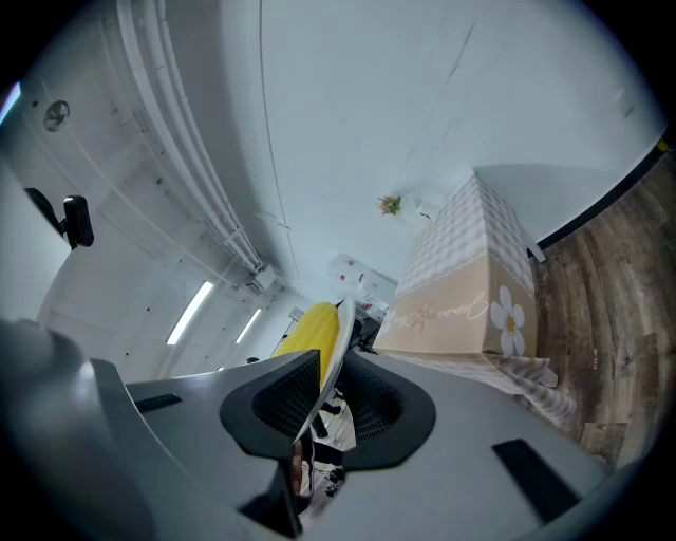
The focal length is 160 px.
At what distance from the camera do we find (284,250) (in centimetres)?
327.6

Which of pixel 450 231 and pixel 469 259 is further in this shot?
pixel 450 231

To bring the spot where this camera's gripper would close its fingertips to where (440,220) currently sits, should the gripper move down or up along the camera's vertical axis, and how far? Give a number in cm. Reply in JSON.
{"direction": "up", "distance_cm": 34.6}

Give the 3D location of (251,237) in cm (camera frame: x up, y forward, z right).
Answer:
(87.7, 365.9, -204.9)

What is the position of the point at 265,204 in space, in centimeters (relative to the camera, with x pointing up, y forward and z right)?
(96.2, 204.5, -96.6)

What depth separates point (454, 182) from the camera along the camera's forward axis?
0.72m

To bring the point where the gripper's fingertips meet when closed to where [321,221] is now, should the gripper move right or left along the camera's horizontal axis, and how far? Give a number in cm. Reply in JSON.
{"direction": "left", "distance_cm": 13.4}

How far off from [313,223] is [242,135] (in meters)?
1.23

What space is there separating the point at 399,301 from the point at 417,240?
0.51m

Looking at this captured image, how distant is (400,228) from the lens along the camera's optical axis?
1.27 metres

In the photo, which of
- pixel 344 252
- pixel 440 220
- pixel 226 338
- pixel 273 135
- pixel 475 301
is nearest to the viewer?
pixel 475 301

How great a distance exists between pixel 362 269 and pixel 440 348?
1.84 metres

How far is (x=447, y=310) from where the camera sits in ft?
1.31

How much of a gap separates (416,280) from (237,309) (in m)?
5.92

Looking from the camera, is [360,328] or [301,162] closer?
[301,162]

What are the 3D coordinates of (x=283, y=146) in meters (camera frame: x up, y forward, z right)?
(1.048, 1.080, -0.417)

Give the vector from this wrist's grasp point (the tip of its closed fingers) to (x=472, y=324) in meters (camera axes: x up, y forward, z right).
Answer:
(-0.067, 0.175, 0.322)

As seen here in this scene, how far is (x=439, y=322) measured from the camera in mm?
405

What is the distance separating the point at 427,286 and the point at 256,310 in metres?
6.21

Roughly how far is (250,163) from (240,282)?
136.16 inches

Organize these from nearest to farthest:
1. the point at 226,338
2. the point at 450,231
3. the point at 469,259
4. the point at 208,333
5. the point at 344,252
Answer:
the point at 469,259 < the point at 450,231 < the point at 344,252 < the point at 208,333 < the point at 226,338

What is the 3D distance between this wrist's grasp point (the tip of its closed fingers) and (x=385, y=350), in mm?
688

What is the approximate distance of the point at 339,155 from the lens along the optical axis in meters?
0.96

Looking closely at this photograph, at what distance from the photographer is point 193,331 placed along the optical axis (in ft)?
10.71

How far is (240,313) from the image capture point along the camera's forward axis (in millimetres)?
5235

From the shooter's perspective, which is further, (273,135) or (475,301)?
(273,135)

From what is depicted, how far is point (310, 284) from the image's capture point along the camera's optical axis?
4.65 m
